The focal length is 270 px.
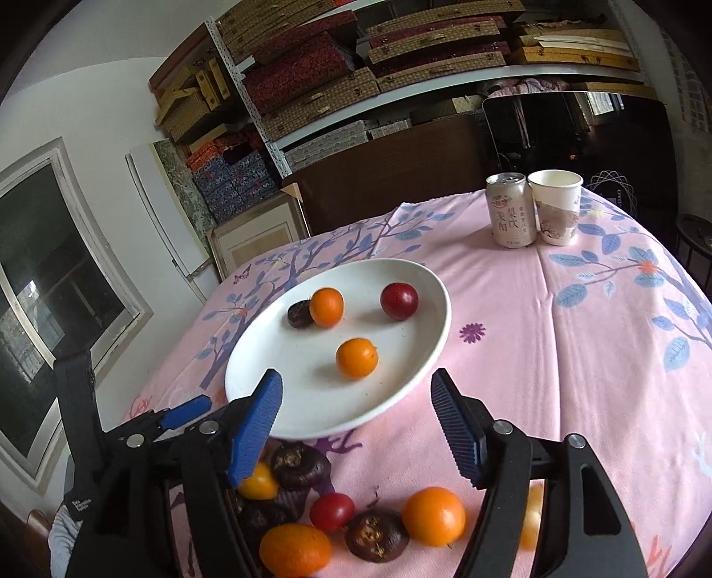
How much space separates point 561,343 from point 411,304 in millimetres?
152

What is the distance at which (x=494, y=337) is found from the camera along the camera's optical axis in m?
0.227

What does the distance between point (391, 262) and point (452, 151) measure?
0.832 meters

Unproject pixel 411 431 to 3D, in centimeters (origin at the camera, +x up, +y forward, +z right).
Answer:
(-9.8, 19.2, 4.1)

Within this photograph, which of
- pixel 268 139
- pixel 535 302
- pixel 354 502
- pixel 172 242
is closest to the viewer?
pixel 354 502

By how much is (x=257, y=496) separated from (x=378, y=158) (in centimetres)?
112.3

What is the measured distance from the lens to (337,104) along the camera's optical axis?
0.889 meters

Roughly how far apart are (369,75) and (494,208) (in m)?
0.921

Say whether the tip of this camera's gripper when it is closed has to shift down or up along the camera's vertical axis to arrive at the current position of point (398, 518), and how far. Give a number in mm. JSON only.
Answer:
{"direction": "down", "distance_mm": 94}

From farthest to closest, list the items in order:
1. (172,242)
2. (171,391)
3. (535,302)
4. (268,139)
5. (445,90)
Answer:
(172,242) → (268,139) → (445,90) → (171,391) → (535,302)

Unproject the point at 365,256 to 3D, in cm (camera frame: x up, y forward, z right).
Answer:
(7.8, 45.4, 1.1)

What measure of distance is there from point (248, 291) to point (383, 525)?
0.519 metres

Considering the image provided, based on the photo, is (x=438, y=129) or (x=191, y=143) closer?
(x=438, y=129)

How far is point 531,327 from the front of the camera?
0.213 meters

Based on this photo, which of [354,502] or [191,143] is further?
[191,143]

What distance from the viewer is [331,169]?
1077mm

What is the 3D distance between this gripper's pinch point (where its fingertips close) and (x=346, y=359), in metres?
0.106

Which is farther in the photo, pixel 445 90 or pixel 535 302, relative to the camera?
pixel 445 90

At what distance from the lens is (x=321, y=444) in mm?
211

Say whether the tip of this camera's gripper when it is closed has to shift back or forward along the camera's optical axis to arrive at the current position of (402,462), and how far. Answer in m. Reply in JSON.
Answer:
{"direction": "forward", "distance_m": 0.045}

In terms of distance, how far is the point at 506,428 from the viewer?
0.070 m

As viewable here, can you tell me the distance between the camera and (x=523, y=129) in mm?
689

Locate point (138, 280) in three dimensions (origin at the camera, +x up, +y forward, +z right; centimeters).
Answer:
(11.3, 103.7, -109.0)

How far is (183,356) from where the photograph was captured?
0.429 metres

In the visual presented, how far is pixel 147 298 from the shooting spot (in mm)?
1075

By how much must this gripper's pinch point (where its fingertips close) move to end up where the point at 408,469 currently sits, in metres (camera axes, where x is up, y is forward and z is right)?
(-0.082, 0.038, 0.035)

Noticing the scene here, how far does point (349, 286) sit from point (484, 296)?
0.177 metres
